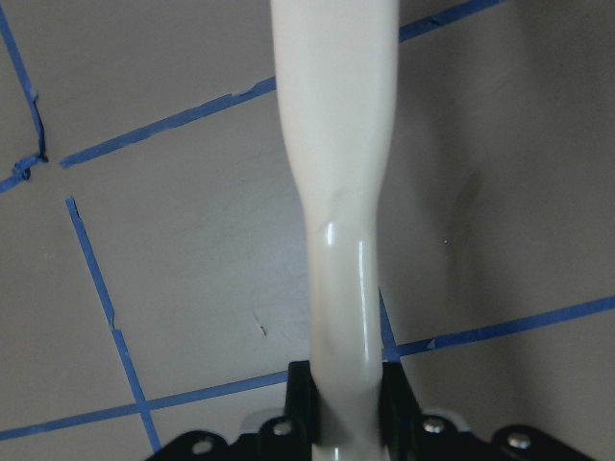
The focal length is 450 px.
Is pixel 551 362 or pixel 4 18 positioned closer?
pixel 551 362

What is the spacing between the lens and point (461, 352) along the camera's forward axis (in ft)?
1.184

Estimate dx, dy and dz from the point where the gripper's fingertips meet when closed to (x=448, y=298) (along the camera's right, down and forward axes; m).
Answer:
(0.098, -0.005, 0.196)

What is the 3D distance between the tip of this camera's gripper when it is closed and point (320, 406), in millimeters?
19

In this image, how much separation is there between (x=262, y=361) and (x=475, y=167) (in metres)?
0.239

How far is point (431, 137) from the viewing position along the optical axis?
341mm

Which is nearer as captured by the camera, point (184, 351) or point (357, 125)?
point (357, 125)

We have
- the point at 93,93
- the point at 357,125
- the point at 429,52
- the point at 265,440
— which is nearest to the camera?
the point at 265,440

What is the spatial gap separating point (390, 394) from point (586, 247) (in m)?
0.271

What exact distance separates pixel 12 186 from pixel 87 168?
0.262 feet

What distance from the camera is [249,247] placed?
0.379 metres

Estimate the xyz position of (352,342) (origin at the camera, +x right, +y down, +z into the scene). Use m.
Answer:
(0.013, 0.035, 0.142)

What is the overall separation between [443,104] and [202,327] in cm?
27.4

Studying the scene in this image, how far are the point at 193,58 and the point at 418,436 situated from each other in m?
0.340

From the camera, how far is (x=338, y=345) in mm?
142

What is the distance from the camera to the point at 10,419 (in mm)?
449

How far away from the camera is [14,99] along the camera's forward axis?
15.56 inches

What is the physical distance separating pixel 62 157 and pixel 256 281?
20.6 cm

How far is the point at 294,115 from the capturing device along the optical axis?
0.477 feet

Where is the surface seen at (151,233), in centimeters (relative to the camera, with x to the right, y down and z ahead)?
(-14.0, 0.1, 39.3)

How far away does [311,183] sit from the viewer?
0.145 m

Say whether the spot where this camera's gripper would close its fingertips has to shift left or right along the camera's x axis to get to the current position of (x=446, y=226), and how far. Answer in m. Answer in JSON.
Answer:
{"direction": "right", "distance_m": 0.094}

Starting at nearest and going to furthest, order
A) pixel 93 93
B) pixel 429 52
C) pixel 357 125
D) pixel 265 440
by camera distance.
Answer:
pixel 265 440 < pixel 357 125 < pixel 429 52 < pixel 93 93

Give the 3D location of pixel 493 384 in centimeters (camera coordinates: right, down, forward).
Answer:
(14.8, 12.3, 36.0)

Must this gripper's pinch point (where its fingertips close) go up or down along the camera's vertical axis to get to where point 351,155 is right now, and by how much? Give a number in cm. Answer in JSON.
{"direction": "up", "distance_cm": 8.2}

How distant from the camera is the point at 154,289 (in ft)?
1.313
